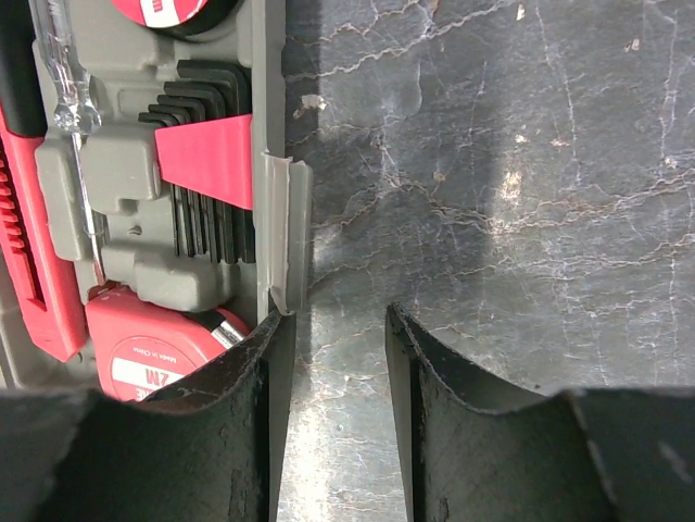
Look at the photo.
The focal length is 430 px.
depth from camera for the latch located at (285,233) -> 12.5 cm.
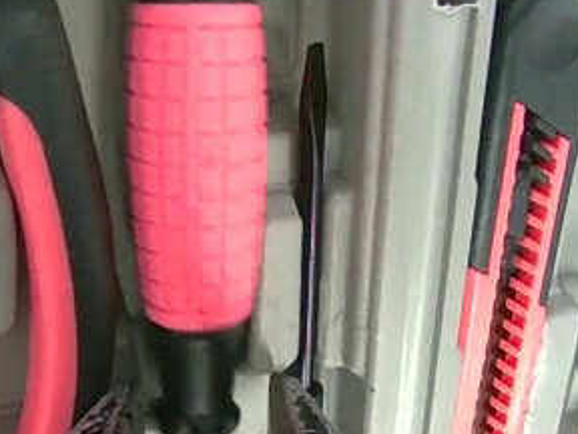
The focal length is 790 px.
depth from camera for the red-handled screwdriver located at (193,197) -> 12.4 cm.
